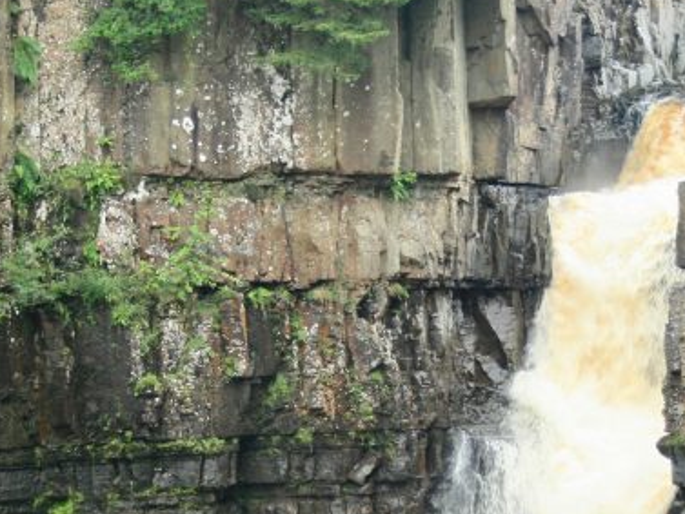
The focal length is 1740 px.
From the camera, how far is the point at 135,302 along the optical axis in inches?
1297

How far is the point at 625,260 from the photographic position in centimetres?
3486

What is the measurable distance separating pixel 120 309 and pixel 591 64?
14.8m

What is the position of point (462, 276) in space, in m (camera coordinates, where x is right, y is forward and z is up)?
(2.44, 35.47, -0.41)

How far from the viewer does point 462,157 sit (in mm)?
35325

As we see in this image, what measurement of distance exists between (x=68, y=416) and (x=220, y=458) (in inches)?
115

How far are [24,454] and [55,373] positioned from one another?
1.61 meters

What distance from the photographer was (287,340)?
3383cm

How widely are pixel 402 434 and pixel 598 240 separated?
18.9 feet

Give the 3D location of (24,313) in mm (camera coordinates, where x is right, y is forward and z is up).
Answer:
(-5872, 32664, -1059)

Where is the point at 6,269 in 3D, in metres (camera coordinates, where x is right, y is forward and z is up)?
(-6.15, 32.43, -0.25)

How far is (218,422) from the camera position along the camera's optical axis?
33.0 metres

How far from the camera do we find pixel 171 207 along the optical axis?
111 feet

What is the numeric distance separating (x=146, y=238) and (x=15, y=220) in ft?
8.02

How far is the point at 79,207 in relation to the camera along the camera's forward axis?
110 ft

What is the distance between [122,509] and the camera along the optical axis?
3230 cm

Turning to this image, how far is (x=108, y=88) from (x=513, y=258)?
894 centimetres

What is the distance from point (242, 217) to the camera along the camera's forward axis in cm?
3395
